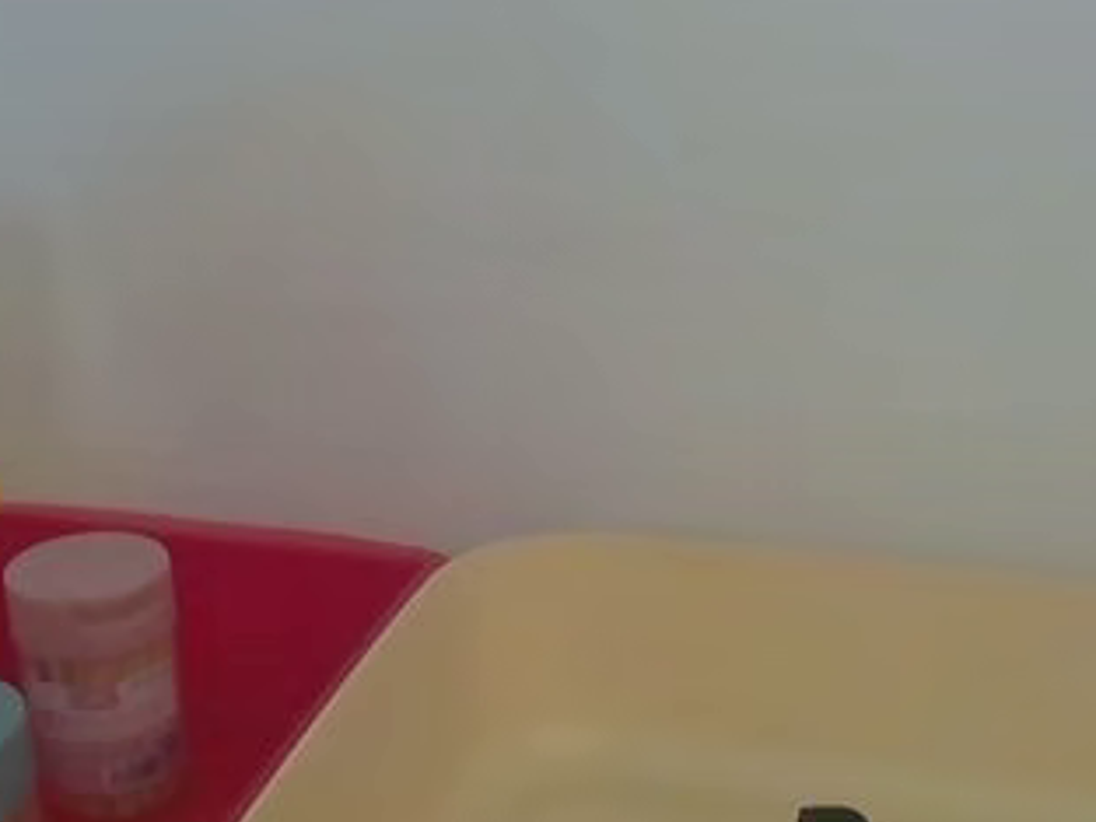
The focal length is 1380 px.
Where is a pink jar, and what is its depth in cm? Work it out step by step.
Location: (96, 659)
Edge pixels: (82, 532), (118, 817)
Apparent size = sqrt((118 - 82)^2 + (817 - 532)^2) = 287 px
True size ≈ 8.8 cm
Distance = focal length * true size / apparent size = 1380 * 8.8 / 287 = 42.3 cm
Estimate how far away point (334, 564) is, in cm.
45.8
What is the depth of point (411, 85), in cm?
44.7
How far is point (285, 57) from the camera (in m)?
0.458
